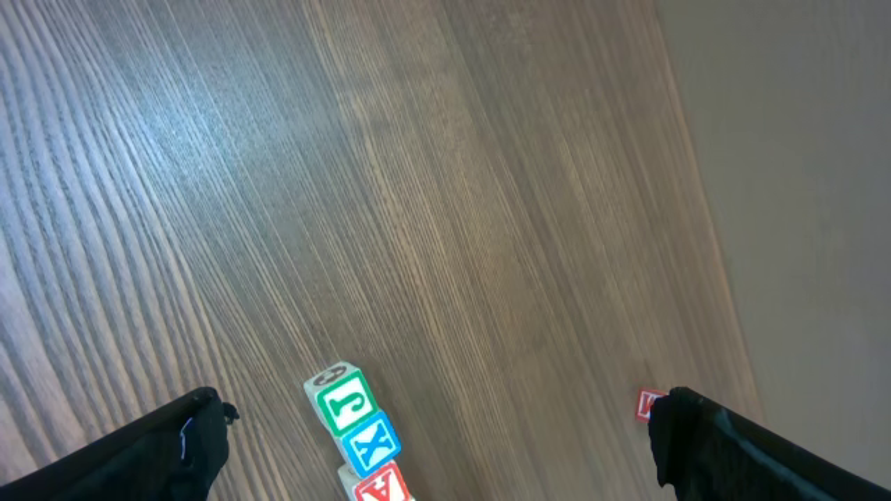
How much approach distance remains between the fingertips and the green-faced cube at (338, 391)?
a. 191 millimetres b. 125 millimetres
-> b.
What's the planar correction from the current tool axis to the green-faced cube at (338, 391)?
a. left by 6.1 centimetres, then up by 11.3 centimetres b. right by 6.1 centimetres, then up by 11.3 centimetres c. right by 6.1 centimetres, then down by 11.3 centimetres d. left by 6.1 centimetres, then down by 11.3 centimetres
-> d.
